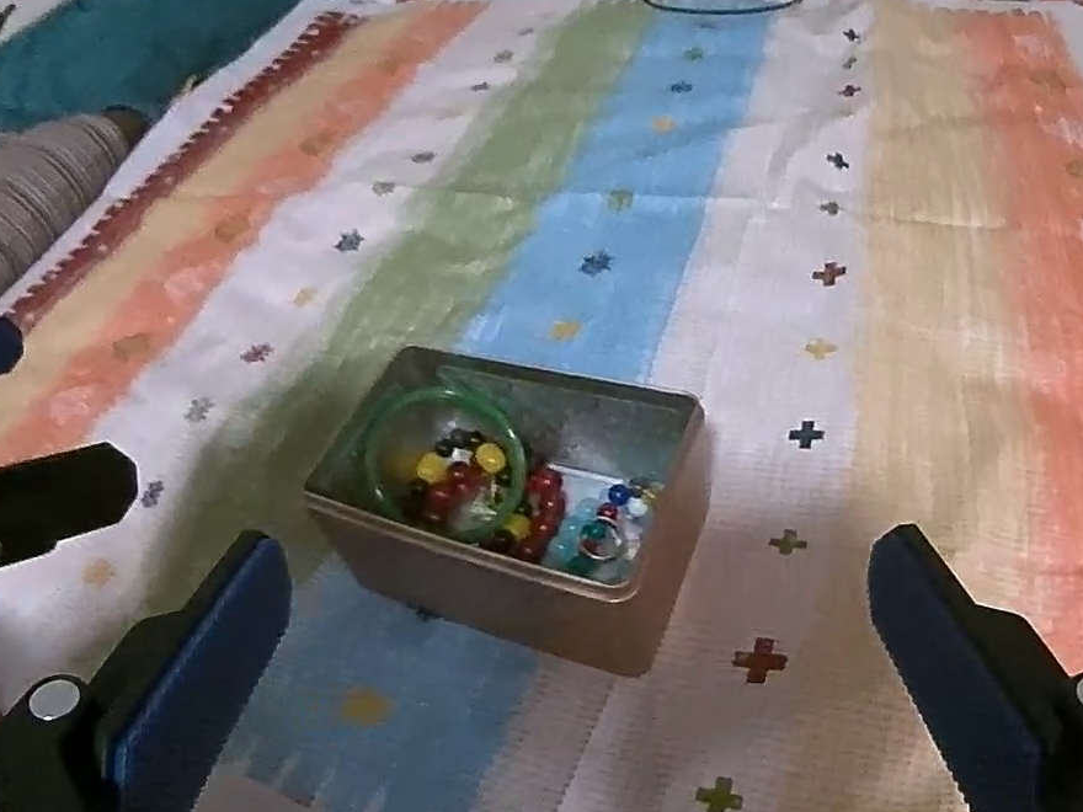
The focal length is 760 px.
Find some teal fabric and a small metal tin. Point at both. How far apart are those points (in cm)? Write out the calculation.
Teal fabric: pixel (165, 20), depth ≈ 79.1 cm
Small metal tin: pixel (624, 431), depth ≈ 32.1 cm
Offset across the image ≈ 71.1 cm
Depth offset = 79.1 − 32.1 = 47.0 cm
Total distance = √(offset across the image² + depth offset²) = √(71.1² + 47.0²) = 85.2 cm
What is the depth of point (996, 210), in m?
0.435
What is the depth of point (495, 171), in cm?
56.6
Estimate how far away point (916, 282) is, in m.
0.402
